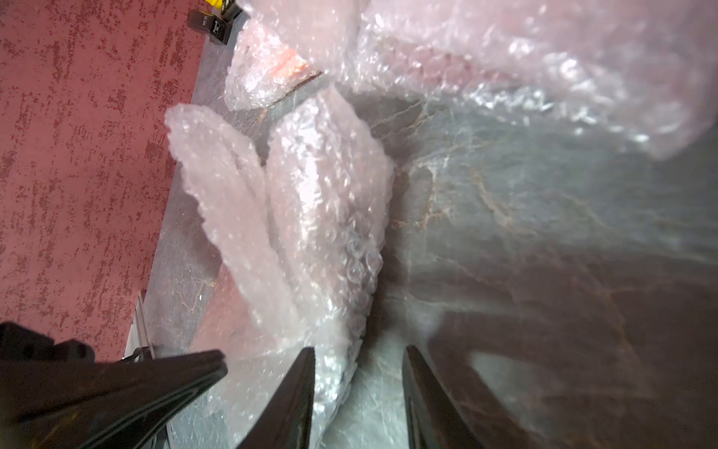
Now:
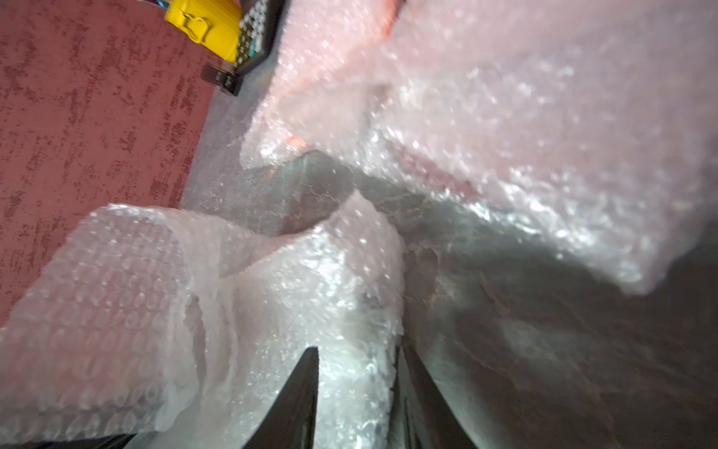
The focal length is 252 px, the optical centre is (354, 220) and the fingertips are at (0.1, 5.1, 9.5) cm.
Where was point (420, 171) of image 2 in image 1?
[413, 66]
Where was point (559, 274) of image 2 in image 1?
[571, 169]
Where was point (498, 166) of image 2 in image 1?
[503, 16]
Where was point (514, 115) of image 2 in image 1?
out of view
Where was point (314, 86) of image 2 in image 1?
out of view
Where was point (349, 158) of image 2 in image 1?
[336, 72]
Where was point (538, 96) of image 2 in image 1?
out of view
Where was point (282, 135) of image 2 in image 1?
[266, 63]
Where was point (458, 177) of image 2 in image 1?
[455, 53]
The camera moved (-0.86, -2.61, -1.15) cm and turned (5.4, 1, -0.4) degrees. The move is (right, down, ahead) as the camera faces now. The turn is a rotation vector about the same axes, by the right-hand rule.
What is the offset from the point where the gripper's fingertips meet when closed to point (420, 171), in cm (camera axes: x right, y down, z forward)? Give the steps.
Match in image 1: (413, 66)
Lens distortion: small
With the camera's turn undone = (413, 66) rotated by (-5.4, -1, 0.4) degrees = (406, 98)
Parallax in y = 98 - 171 = -73 px
Pixels from centre = 98 - 220 = -122 px
Depth = (focal length * move down - pixels from centre * move ahead) / parallax = (252 * (-2.61) - (-122) * (-1.15)) / (-73) = (-657.72 - 140.3) / (-73) = -798.02 / (-73) = 10.9 cm
Right of the camera = (x - centre x) * depth / focal length = (420 - 354) * 10.9 / 252 = 2.9 cm
Down from the camera = (y - centre y) * depth / focal length = (171 - 220) * 10.9 / 252 = -2.1 cm
From the fingertips = (right, down, depth) - fingertips = (2.9, -2.1, 10.9) - (0.1, 5.1, 9.5) = (2.8, -7.2, 1.4) cm
Is that point where the fingertips would close? no
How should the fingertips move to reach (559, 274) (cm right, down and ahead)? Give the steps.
Match in image 1: (571, 169)
Lens distortion: small, but non-square pixels can throw off triangulation
Estimated depth ≈ 9.6 cm
Right of the camera ≈ 7.8 cm
Down from the camera ≈ 1.9 cm
From the fingertips = (right, down, depth) - fingertips = (7.8, 1.9, 9.6) - (0.1, 5.1, 9.5) = (7.7, -3.2, 0.1) cm
Is that point where the fingertips would close? no
